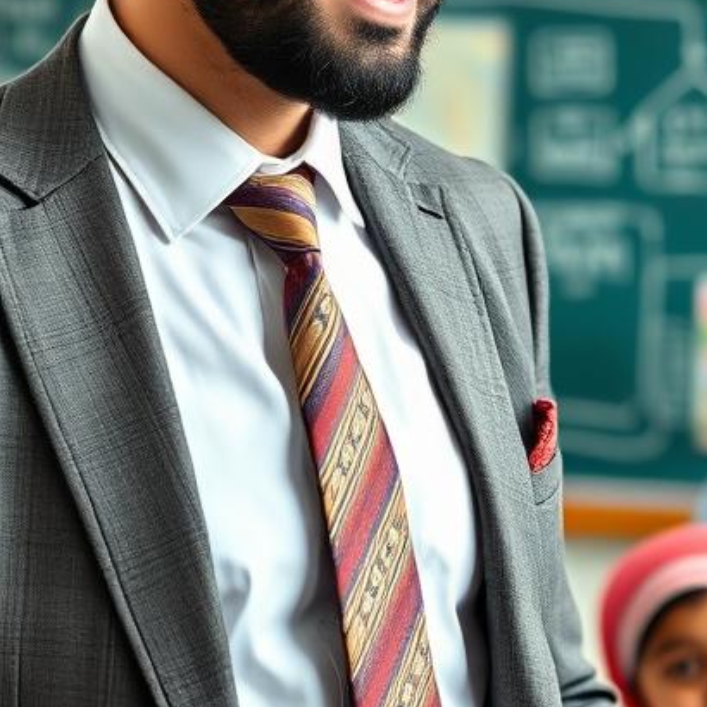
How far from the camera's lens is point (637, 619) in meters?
2.84

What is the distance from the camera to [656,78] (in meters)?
4.75

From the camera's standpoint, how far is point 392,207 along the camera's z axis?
1654mm

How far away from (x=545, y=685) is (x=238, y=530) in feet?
0.79

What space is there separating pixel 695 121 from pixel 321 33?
10.9 feet

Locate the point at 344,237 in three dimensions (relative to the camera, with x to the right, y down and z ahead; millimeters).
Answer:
(-6, -75, 1622)

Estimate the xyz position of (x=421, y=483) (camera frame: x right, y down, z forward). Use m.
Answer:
(0.04, 0.08, 1.56)

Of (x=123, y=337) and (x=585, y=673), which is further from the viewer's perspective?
(x=585, y=673)

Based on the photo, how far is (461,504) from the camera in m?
1.59

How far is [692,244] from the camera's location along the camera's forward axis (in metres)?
4.74

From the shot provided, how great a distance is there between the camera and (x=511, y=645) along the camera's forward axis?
1566 millimetres

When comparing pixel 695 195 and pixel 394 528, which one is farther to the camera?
pixel 695 195

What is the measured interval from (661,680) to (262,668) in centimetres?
146

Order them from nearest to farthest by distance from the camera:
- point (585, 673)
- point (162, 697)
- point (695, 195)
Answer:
point (162, 697), point (585, 673), point (695, 195)

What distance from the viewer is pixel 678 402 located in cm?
473

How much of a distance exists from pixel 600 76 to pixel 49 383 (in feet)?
11.4

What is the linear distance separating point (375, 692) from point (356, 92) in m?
0.35

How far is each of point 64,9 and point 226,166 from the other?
11.9ft

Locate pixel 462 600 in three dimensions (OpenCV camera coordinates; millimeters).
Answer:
(67, 153, 1579)

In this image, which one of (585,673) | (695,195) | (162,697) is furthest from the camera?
(695,195)

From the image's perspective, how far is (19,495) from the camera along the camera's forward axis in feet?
4.64

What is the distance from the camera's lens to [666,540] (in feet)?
9.52

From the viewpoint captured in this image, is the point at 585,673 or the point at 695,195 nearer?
the point at 585,673
